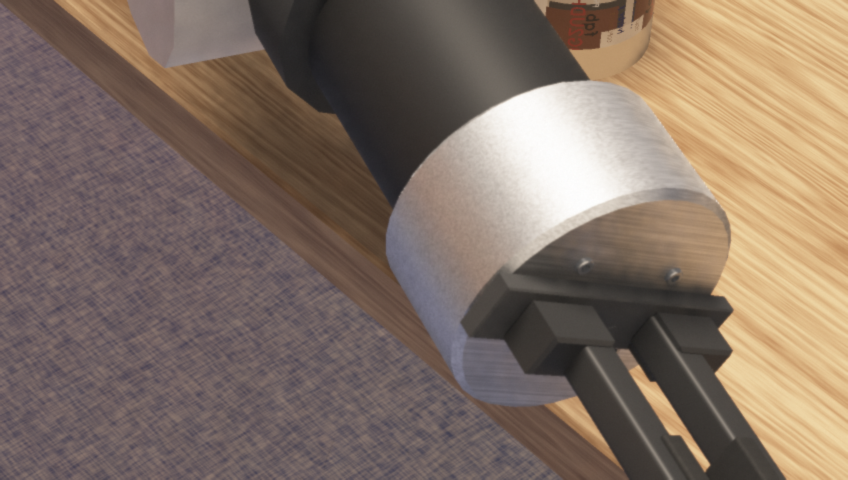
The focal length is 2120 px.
What's the camera's distance to pixel (x=376, y=166)?
Answer: 57.2 cm.
Find the distance between pixel (x=554, y=10) and the camera.
Answer: 78.1 cm.
Pixel (x=236, y=317) is how far from the camera?
Answer: 185.5 cm.
